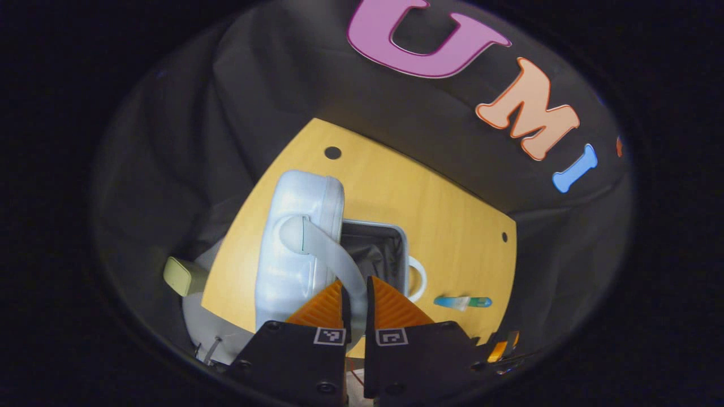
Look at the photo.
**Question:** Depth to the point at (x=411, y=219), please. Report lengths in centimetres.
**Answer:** 53.6 centimetres

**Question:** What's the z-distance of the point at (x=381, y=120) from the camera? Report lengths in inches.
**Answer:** 19.8 inches

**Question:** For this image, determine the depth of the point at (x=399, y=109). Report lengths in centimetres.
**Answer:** 43.8 centimetres

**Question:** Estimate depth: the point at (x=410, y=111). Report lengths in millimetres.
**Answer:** 432 millimetres

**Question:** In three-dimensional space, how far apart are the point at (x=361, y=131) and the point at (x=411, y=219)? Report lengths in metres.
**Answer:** 0.378 metres

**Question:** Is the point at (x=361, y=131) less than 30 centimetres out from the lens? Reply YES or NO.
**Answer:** NO

